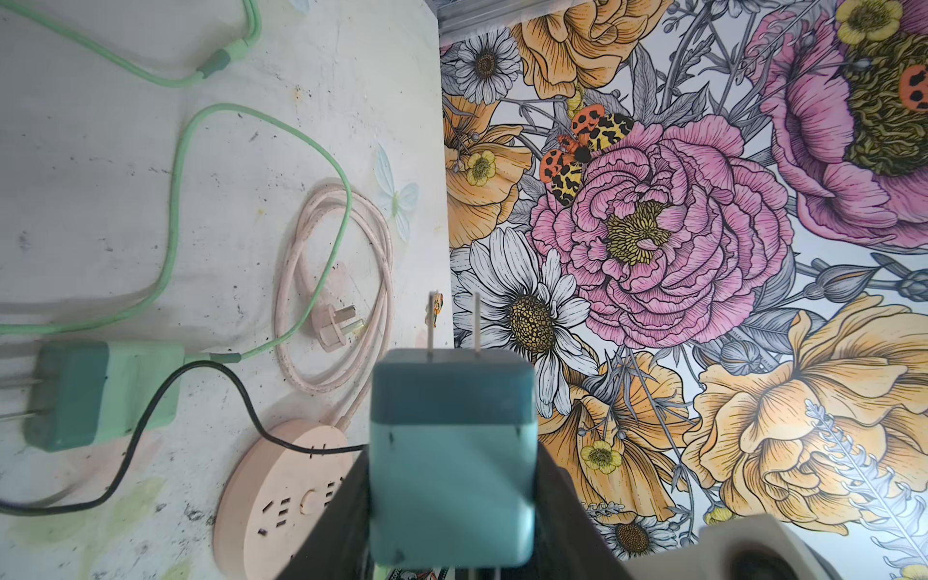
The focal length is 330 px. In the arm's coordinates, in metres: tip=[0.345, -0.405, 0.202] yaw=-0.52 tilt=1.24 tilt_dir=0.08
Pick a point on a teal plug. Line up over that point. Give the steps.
Teal plug: pixel (94, 389)
Where the gripper would land: (134, 408)
Error right in the image ≈ -0.015 m
Error up in the image ≈ 0.011 m
Image right, in the arm's axes = (cos(yaw), sin(yaw)) = (cos(-0.52), sin(-0.52)) = (0.868, -0.497)
Image up, in the arm's axes = (-sin(yaw), cos(yaw)) = (0.497, 0.868)
Move = error right × image right + error up × image up = -0.015 × (0.868, -0.497) + 0.011 × (0.497, 0.868) = (-0.008, 0.017) m
Target = tip + move = (0.345, -0.405) + (-0.008, 0.017) = (0.337, -0.388) m
Length of the move = √((-0.008)² + 0.017²) = 0.019 m
Lined up before the move (within 0.02 m)? 0.019 < 0.02, so yes
